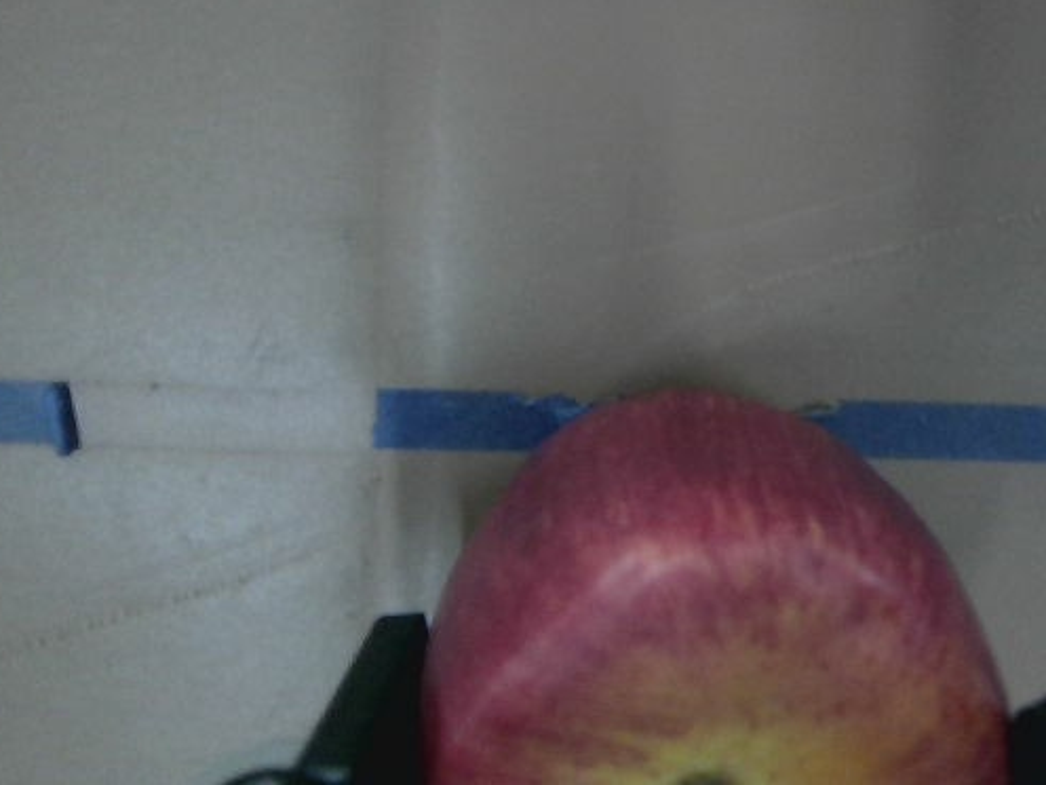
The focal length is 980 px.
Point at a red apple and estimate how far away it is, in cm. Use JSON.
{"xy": [696, 596], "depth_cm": 11.3}
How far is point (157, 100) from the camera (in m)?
0.15
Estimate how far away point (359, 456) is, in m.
0.16
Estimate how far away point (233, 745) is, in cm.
16.4
